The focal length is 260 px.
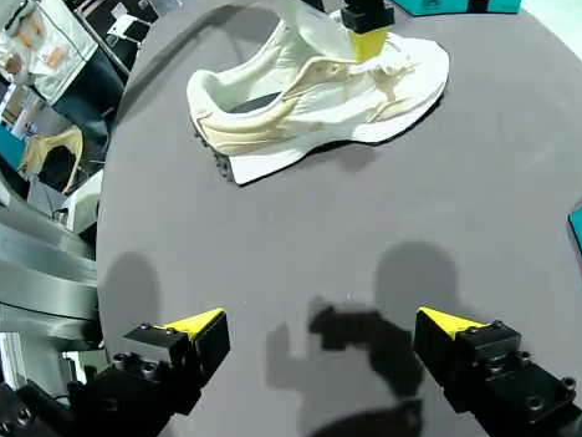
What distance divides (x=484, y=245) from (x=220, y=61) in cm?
47.8

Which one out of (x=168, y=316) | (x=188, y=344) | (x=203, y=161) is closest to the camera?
(x=188, y=344)

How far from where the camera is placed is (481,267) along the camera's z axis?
0.190 meters

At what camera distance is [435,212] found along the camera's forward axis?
0.220 m

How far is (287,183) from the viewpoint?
0.898 feet

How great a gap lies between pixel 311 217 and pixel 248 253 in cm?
7.3

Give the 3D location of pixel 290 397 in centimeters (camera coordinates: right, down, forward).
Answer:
(-0.5, 16.4, 20.2)

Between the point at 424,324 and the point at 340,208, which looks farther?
the point at 340,208

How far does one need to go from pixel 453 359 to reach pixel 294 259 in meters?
0.183

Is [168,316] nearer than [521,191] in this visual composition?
No

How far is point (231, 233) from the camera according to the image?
0.273m

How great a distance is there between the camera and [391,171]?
0.246 meters

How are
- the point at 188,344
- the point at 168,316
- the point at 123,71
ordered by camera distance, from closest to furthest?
the point at 188,344 < the point at 168,316 < the point at 123,71

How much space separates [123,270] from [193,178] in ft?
0.531

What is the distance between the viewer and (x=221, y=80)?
234mm

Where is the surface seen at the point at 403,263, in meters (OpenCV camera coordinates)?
(0.098, 0.040, 0.215)

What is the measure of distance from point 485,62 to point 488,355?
403 millimetres

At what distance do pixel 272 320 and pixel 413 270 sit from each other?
0.443 ft

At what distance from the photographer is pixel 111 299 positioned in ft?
0.982

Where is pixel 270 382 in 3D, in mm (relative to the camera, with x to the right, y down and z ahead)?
(-23, 152, 212)

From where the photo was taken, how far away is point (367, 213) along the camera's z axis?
9.41 inches

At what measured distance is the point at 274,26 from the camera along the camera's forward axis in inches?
15.77

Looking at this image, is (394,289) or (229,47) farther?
(229,47)
